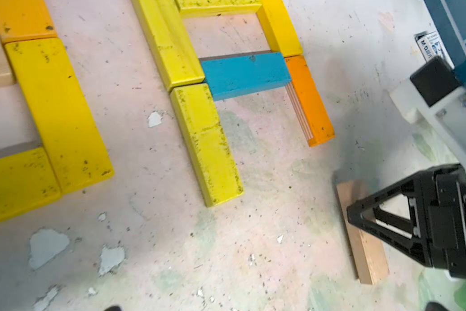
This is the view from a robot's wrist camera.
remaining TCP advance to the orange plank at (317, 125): 8.3 inches
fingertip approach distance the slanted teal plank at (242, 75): 7.8 inches
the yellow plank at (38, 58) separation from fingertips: 7.7 inches
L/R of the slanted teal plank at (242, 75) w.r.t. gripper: Left
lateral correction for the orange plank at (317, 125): Right
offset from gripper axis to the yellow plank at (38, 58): 5.7 inches left / 1.7 inches up
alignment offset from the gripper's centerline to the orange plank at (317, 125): 1.7 inches right / 1.6 inches down
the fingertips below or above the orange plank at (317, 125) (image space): Below
